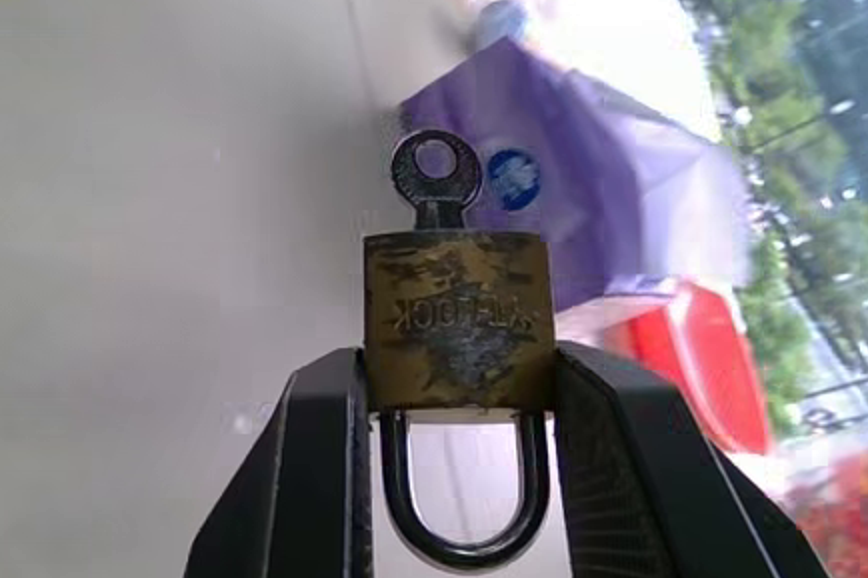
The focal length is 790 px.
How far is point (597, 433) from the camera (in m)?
0.08
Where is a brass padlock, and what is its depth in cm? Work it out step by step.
Pixel: (461, 339)
Endpoints: (365, 351), (553, 351)
Size in pixels = 553 - 365 = 188 px
Real size ~ 2.3 cm
Depth = focal length * real size / size in pixels = 790 * 2.3 / 188 = 9.7 cm
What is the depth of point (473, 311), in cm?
9.7
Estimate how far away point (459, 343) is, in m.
0.10
